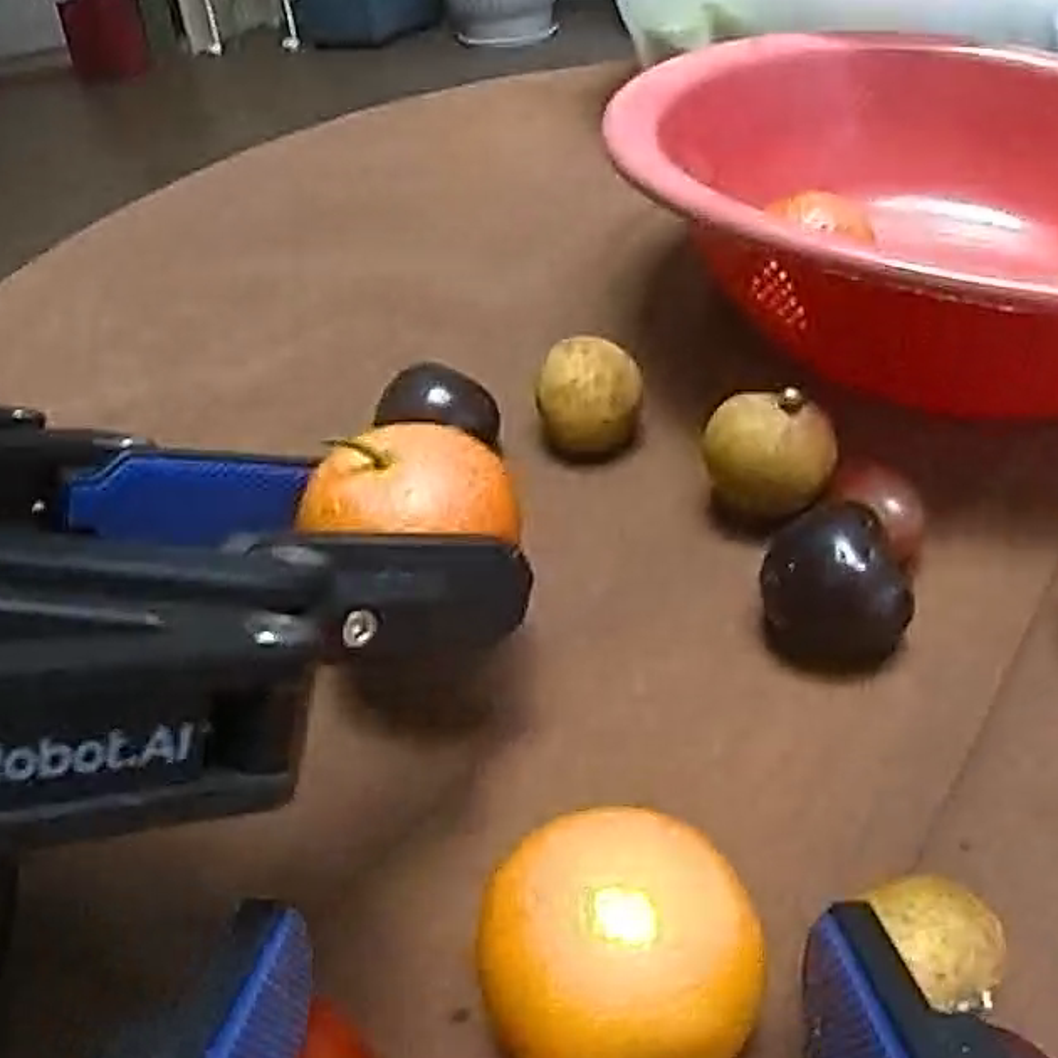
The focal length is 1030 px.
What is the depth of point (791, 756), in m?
0.174
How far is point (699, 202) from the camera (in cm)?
19.7
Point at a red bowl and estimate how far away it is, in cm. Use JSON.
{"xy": [991, 167], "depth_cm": 29.1}
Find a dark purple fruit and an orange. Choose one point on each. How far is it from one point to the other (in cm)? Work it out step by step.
Dark purple fruit: at (833, 583), depth ≈ 17.5 cm
Orange: at (618, 939), depth ≈ 12.0 cm
Difference across the image ≈ 6.2 cm
Depth difference = 17.5 − 12.0 = 5.5 cm
Total distance = √(difference across the image² + depth difference²) = √(6.2² + 5.5²) = 8.3 cm
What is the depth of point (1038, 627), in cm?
18.7
